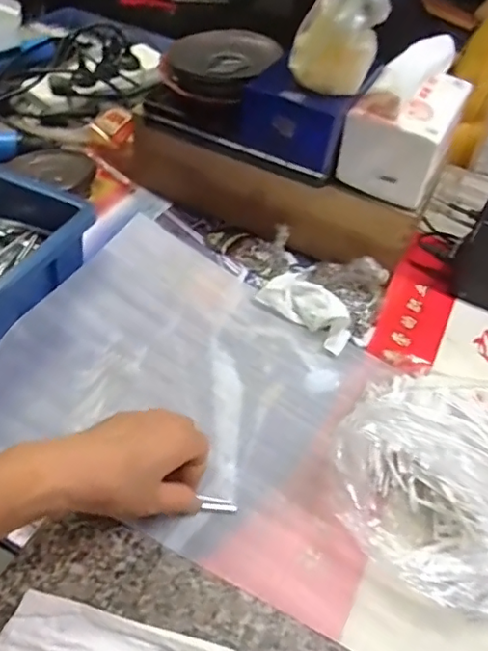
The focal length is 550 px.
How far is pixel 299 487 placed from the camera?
1.451 feet

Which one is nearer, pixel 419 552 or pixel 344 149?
pixel 419 552

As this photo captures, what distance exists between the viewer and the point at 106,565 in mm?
357

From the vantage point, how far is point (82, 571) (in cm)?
35.3

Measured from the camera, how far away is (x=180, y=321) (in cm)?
54.6

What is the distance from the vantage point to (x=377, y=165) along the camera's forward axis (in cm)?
52.8

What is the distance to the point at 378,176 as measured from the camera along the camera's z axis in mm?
534

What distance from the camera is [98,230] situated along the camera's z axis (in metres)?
0.618

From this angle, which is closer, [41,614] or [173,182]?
[41,614]

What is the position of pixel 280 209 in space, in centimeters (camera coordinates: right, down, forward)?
(4.0, -12.8, 60.7)

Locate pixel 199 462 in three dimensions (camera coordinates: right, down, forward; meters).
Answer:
(-0.034, 0.103, 0.418)

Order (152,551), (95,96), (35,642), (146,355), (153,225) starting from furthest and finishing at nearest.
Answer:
(95,96)
(153,225)
(146,355)
(152,551)
(35,642)

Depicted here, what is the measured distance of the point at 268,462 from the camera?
45.4 cm

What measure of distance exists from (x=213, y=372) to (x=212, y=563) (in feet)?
0.556

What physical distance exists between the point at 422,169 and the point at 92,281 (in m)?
0.336

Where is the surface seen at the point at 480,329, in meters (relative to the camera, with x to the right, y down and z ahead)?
(0.250, 0.004, 0.589)

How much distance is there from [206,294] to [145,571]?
0.286 metres

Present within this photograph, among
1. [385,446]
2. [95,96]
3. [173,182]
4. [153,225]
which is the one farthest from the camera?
[95,96]

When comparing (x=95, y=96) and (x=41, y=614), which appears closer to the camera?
(x=41, y=614)

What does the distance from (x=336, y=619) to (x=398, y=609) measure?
0.152 feet

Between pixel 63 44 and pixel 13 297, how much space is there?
0.514m

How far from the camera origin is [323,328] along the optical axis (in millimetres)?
559

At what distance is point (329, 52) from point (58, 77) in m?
0.467
